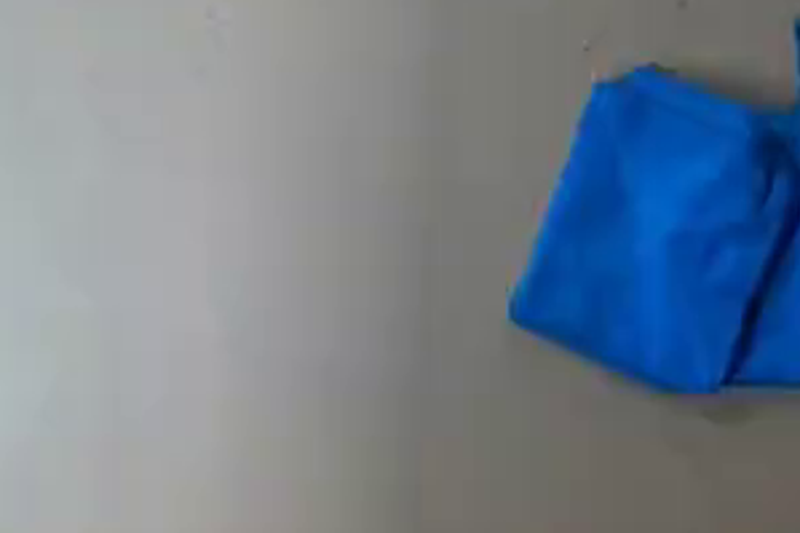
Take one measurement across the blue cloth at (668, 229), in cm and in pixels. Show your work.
Actual span ≈ 16.1 cm
Edges: (668, 73), (668, 389)
Span in the image = 389 - 73 = 316 px
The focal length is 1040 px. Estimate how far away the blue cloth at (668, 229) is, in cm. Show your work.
Distance from the camera = focal length · actual span / span in the image = 1040 · 16.1 / 316 = 53.0 cm
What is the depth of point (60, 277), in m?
0.555
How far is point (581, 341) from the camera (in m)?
0.553
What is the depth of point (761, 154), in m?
0.510
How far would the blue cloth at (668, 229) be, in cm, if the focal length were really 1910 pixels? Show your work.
Distance from the camera = focal length · actual span / span in the image = 1910 · 16.1 / 316 = 97.3 cm
